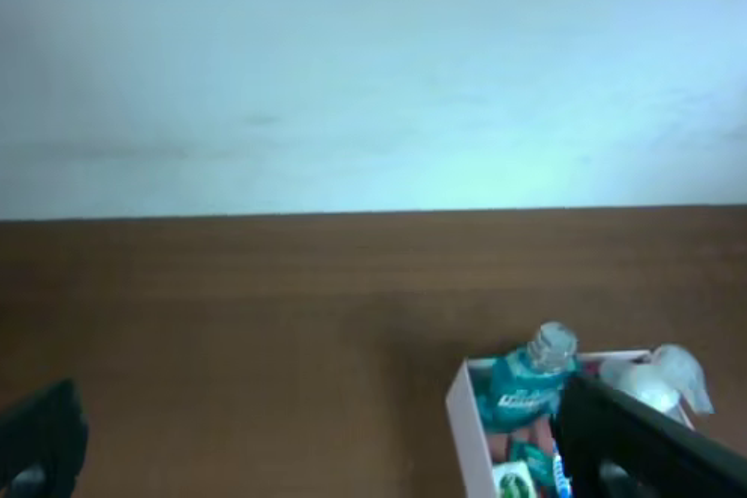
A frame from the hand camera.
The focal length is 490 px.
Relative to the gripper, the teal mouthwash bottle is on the right.
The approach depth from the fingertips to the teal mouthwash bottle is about 25.5 cm.
